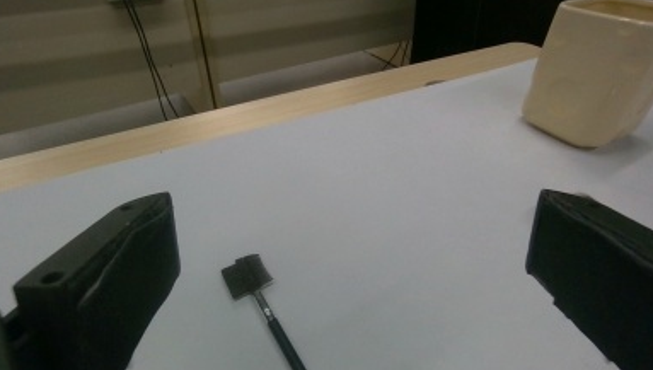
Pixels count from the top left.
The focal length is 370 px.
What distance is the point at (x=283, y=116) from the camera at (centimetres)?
Maybe 41.9 centimetres.

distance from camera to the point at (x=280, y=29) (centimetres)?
146.5 centimetres or so.

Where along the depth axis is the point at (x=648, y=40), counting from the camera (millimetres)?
It's 269 millimetres away.

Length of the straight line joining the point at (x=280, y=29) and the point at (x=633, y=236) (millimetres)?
Best guess: 1549 millimetres.

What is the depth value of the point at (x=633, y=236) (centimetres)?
Looks like 7.0 centimetres.

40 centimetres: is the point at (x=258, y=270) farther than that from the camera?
no

